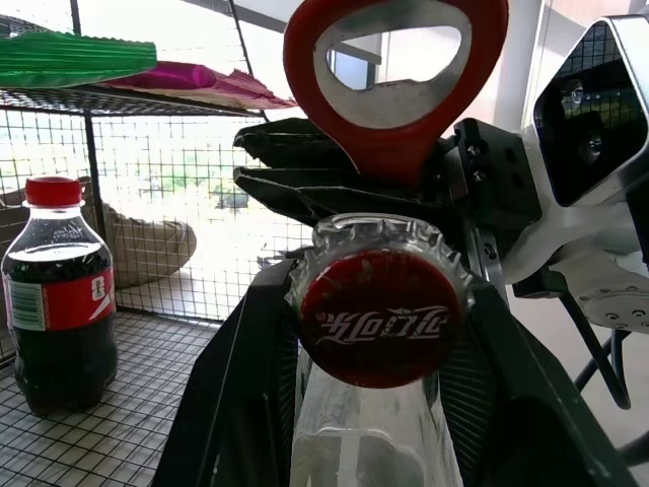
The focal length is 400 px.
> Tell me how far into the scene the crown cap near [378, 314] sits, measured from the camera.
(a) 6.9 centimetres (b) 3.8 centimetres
a
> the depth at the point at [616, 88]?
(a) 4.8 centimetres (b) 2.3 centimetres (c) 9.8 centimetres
c
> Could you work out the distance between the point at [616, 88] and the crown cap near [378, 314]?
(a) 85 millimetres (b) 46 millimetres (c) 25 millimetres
a
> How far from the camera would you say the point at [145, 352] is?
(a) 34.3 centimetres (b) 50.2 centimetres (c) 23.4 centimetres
a
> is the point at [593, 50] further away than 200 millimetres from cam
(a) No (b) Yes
a
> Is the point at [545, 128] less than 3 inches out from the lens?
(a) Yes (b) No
b
